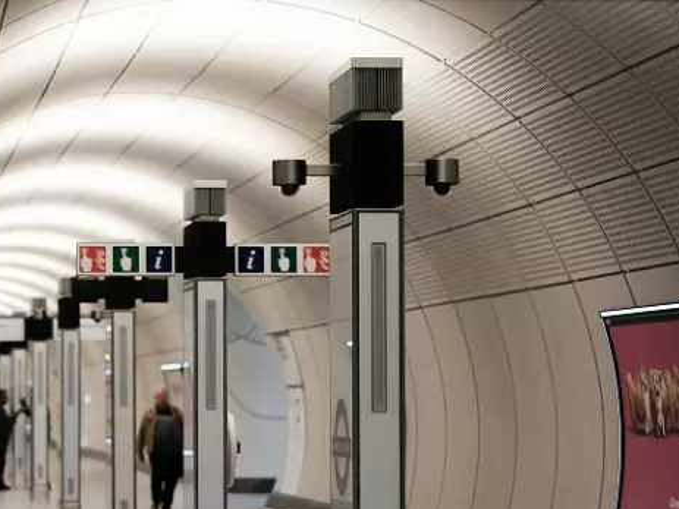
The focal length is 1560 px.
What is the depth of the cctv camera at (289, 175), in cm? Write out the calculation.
Edge pixels: (289, 159), (289, 196)
True span ≈ 19.9 cm
Span in the image = 196 − 159 = 37 px
Depth = focal length × true span ÷ span in the image = 1560 × 19.9 ÷ 37 = 839.0 cm
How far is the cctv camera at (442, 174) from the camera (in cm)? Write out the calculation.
Edge pixels: (442, 158), (442, 196)
True span ≈ 20.4 cm
Span in the image = 196 − 158 = 38 px
Depth = focal length × true span ÷ span in the image = 1560 × 20.4 ÷ 38 = 837.5 cm
